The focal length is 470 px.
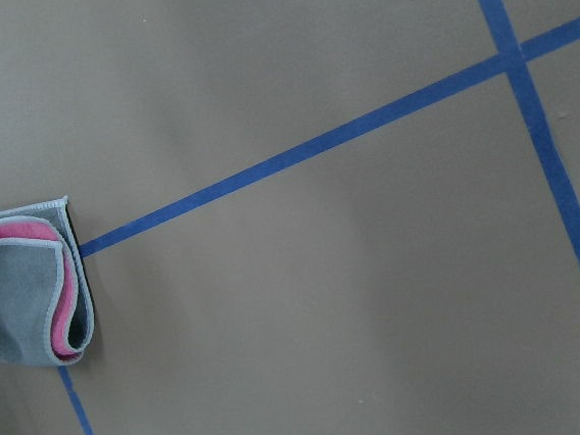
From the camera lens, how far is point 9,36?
0.358 meters

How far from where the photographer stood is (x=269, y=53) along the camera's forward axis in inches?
11.57

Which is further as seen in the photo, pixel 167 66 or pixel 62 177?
pixel 62 177

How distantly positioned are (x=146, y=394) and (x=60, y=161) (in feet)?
0.639

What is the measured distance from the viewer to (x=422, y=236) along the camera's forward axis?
282 millimetres

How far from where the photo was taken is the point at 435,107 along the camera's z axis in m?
0.268

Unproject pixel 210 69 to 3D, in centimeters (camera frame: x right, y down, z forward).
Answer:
(-5.2, -9.7, 30.9)

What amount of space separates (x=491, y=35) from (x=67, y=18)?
0.939ft

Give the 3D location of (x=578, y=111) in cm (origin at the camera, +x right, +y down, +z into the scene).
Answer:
(14.9, -5.5, 24.6)

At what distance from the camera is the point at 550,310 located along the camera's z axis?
0.266 m

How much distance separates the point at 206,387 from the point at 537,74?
0.973 ft

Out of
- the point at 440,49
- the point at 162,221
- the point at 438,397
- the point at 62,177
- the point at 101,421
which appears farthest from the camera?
the point at 101,421

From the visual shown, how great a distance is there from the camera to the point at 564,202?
0.255m

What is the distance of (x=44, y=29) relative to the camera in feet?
1.135

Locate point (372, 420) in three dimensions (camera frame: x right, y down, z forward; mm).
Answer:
(54, 134, 312)

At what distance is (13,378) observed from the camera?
1.369ft

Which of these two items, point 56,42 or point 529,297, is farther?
point 56,42

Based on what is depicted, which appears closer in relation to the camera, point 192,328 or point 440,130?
point 440,130

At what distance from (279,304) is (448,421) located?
12.8 cm

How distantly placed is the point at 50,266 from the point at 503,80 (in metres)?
0.336

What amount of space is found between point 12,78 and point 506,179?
1.190ft

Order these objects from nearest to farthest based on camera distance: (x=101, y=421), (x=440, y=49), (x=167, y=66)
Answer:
1. (x=440, y=49)
2. (x=167, y=66)
3. (x=101, y=421)

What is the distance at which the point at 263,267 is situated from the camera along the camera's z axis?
319mm
